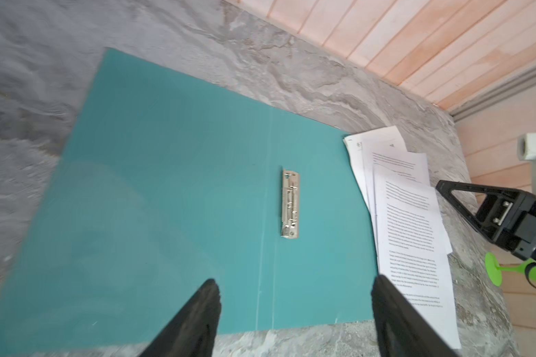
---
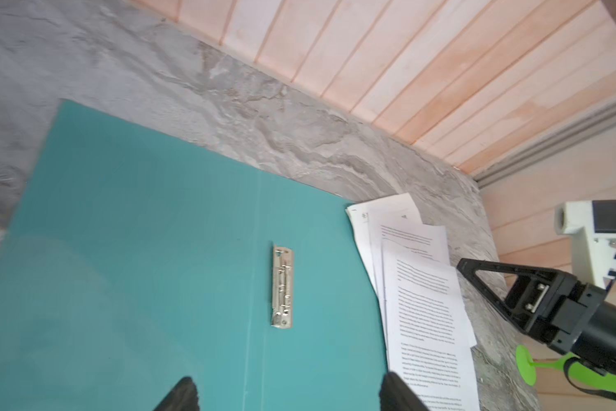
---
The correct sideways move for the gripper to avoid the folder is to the right.
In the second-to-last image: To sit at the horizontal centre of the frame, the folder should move right.
